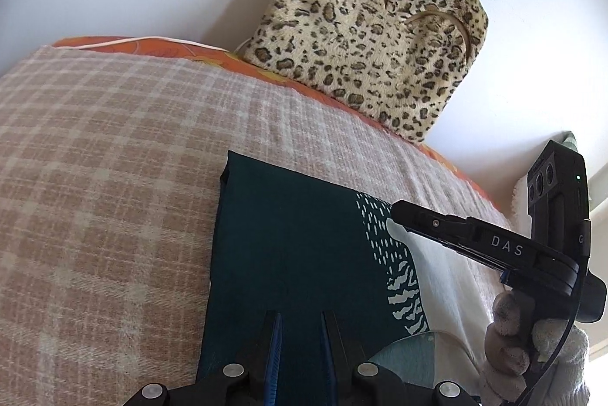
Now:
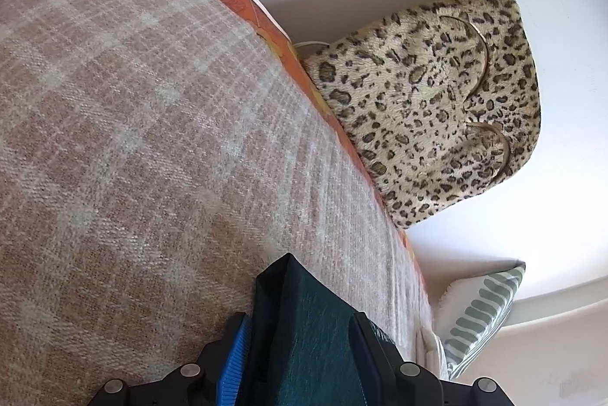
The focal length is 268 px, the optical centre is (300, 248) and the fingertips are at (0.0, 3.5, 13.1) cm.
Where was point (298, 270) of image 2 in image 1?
[235, 158]
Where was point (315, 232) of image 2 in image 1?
[280, 149]
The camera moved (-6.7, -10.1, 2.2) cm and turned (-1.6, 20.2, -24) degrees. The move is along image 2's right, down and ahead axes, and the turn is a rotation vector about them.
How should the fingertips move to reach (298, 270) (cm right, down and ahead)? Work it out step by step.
Same point in image 1: (235, 158)
Lens distortion: small
With the camera's turn undone = (235, 158) rotated by (1.6, -20.2, 24) degrees = (177, 94)
Parallax in y = 94 − 270 = -176 px
Pixels from centre = 94 − 248 = -154 px
Depth = (focal length × move down − pixels from centre × move ahead) ÷ parallax = (268 × (-10.1) − (-154) × 2.2) ÷ (-176) = (-2706.8 − (-338.8)) ÷ (-176) = -2368 ÷ (-176) = 13.5 cm
Right of the camera = (x − centre x) × depth ÷ focal length = (298 − 300) × 13.5 ÷ 268 = -0.1 cm
Down from the camera = (y − centre y) × depth ÷ focal length = (270 − 248) × 13.5 ÷ 268 = 1.1 cm
From the fingertips = (right, down, depth) − fingertips = (-0.1, 1.1, 13.5) − (0.0, 3.5, 13.1) = (-0.1, -2.4, 0.4) cm
Is that point where the fingertips would close? no
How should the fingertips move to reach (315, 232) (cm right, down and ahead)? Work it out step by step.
Same point in image 1: (280, 149)
Lens distortion: small
With the camera's turn undone = (280, 149) rotated by (1.6, -20.2, 24) degrees = (230, 114)
Parallax in y = 114 − 232 = -118 px
Pixels from centre = 114 − 248 = -134 px
Depth = (focal length × move down − pixels from centre × move ahead) ÷ parallax = (268 × (-10.1) − (-134) × 2.2) ÷ (-118) = (-2706.8 − (-294.8)) ÷ (-118) = -2412 ÷ (-118) = 20.4 cm
Right of the camera = (x − centre x) × depth ÷ focal length = (315 − 300) × 20.4 ÷ 268 = 1.1 cm
Down from the camera = (y − centre y) × depth ÷ focal length = (232 − 248) × 20.4 ÷ 268 = -1.2 cm
From the fingertips = (right, down, depth) − fingertips = (1.1, -1.2, 20.4) − (0.0, 3.5, 13.1) = (1.1, -4.7, 7.3) cm
Is that point where the fingertips would close? no
